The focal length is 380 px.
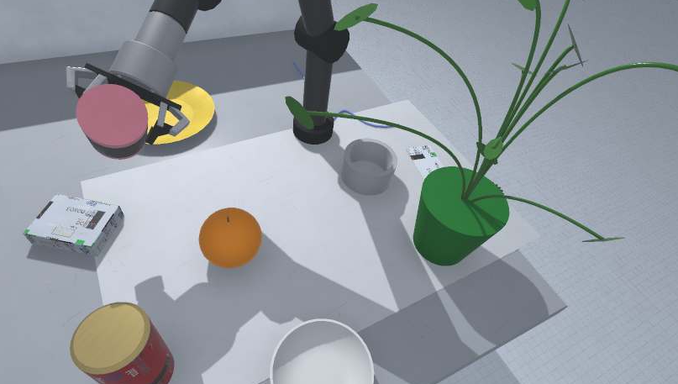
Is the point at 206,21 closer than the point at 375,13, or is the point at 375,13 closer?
the point at 206,21

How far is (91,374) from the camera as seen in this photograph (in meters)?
0.334

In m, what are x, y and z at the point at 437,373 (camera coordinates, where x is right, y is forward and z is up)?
(0.124, 0.483, -0.229)

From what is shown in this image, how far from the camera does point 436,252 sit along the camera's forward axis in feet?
1.826

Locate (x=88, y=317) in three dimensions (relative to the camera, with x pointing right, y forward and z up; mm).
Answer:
(-233, 358, -117)

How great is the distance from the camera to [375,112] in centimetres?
81.1

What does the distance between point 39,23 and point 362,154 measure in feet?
2.202

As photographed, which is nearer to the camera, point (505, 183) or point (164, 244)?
point (164, 244)

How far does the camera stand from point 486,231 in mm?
497

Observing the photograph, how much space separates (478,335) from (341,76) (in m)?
0.616

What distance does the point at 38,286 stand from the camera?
1.613 ft

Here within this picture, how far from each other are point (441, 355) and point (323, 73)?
452 millimetres

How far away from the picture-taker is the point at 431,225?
0.521 metres

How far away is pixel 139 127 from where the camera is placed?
0.376 metres

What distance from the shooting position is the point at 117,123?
14.46 inches

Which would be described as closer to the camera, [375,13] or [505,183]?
[505,183]

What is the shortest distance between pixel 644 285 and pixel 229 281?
5.293 feet

